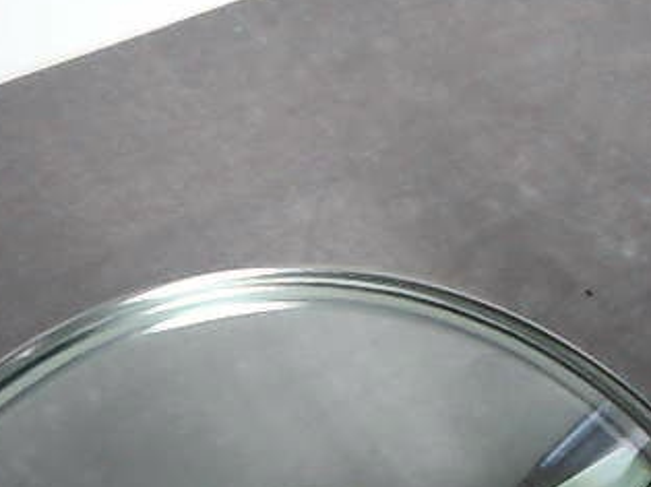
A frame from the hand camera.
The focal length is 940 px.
1. So how far away from us is pixel [40, 3] in this picture?
1. 30 centimeters
2. 52 centimeters
2
2. Is pixel [323, 254] less than 70 centimeters away from where the picture was taken?
1. No
2. Yes
2
3. Determine the distance from pixel [323, 254] to pixel [435, 29].
1. 42 centimeters
2. 20 centimeters
3. 89 centimeters
2
4. Tell me the distance between the camera and pixel [616, 277].
1. 31 centimeters
2. 19 centimeters
3. 50 centimeters
4. 80 centimeters
3
5. Has pixel [414, 213] got more than 100 centimeters of space between it and the camera?
1. No
2. Yes
1
6. 130 centimeters — is pixel [435, 29] closer than that to the camera?
1. Yes
2. No
1
